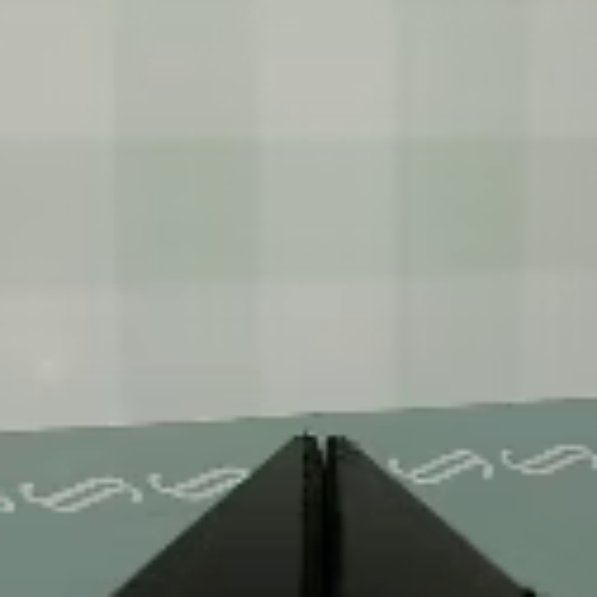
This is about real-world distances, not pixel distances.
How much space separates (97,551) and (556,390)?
0.469 ft

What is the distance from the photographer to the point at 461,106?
325 millimetres

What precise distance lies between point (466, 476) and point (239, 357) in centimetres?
7.9

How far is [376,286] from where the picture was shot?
328 millimetres

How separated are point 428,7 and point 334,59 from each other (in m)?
0.031

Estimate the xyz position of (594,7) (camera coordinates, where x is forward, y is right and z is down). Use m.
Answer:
(0.328, 0.086, -0.085)

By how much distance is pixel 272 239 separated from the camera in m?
0.320

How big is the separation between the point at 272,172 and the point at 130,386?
7.1cm

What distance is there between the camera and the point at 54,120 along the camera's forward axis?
0.997 feet

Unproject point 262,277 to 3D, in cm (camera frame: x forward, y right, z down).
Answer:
(32.1, -1.0, -0.6)

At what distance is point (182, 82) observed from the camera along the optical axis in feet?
1.013

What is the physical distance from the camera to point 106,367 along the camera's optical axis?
316mm

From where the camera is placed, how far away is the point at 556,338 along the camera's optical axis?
1.117 feet

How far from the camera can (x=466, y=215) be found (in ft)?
1.081

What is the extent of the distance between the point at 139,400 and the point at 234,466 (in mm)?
33

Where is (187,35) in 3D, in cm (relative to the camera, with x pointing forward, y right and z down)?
(30.7, -3.0, -7.1)

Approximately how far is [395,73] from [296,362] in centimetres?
8.7

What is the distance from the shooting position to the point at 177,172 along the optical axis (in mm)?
312
